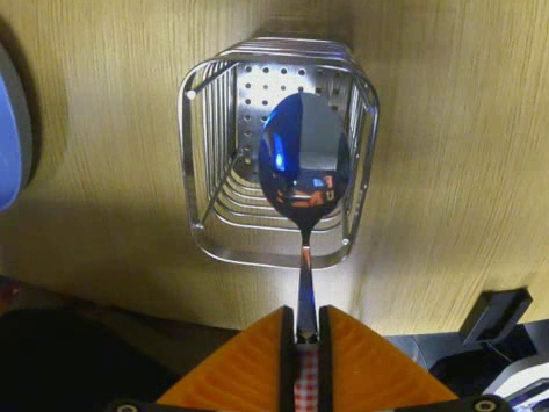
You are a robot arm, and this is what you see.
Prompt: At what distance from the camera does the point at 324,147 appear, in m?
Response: That's 0.147 metres.

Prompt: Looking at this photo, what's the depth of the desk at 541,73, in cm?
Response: Estimated at 19.1 centimetres.

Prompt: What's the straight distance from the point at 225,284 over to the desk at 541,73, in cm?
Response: I'd say 32.4 centimetres.

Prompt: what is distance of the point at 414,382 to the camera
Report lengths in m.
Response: Roughly 0.091 metres from the viewpoint.

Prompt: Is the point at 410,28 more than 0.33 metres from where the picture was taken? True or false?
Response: false

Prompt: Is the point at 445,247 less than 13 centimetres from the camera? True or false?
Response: false

